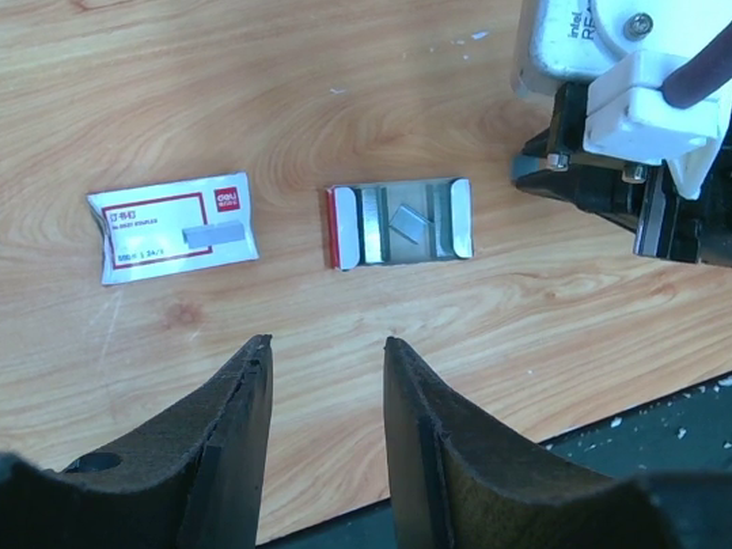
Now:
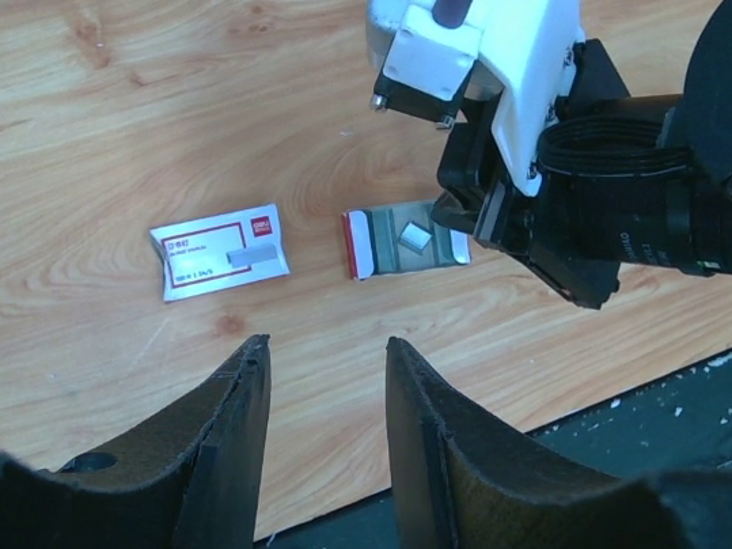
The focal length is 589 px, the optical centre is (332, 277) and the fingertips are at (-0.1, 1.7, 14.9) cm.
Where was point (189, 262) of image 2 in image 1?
[136, 239]
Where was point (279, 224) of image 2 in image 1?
[249, 198]
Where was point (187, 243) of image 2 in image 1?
[134, 215]
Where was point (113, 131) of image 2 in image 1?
[46, 66]
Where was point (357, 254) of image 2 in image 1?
[341, 240]
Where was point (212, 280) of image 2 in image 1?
[164, 262]
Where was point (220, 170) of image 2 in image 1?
[180, 125]
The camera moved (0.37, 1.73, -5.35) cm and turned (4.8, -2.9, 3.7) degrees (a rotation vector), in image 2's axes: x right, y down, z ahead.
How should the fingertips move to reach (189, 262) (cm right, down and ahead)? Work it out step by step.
Same point in image 1: (136, 239)
Lens distortion: small
Corrected for the turn = (136, 239) rotated by (-4.8, 2.9, -3.7) degrees = (168, 300)
Parallax in y = 300 - 262 = 38 px
Pixels from centre = 300 - 277 = 23 px
Depth = (focal length * move down - pixels from centre * move ahead) / parallax = (589 * 1.73 - 23 * (-5.35)) / 38 = (1018.97 - (-123.05)) / 38 = 1142.02 / 38 = 30.1 cm
Right of the camera = (x - centre x) * depth / focal length = (189 - 332) * 30.1 / 589 = -7.3 cm
Down from the camera = (y - centre y) * depth / focal length = (262 - 277) * 30.1 / 589 = -0.8 cm
From the fingertips = (right, down, depth) - fingertips = (-7.3, -0.8, 30.1) - (-0.1, 1.7, 14.9) = (-7.2, -2.5, 15.2) cm
Is that point where the fingertips would close? no
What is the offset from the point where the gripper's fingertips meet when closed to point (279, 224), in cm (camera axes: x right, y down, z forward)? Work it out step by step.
Same point in image 1: (249, 198)
Lens distortion: small
Corrected for the turn = (249, 198) rotated by (-4.8, 2.9, -3.7) degrees = (276, 253)
Parallax in y = 253 - 224 = 29 px
Pixels from centre = 253 - 277 = -24 px
Depth = (focal length * move down - pixels from centre * move ahead) / parallax = (589 * 1.73 - (-24) * (-5.35)) / 29 = (1018.97 - 128.4) / 29 = 890.57 / 29 = 30.7 cm
Right of the camera = (x - centre x) * depth / focal length = (279 - 332) * 30.7 / 589 = -2.8 cm
Down from the camera = (y - centre y) * depth / focal length = (224 - 277) * 30.7 / 589 = -2.8 cm
From the fingertips = (right, down, depth) - fingertips = (-2.8, -2.8, 30.7) - (-0.1, 1.7, 14.9) = (-2.7, -4.5, 15.8) cm
Is that point where the fingertips would close? no
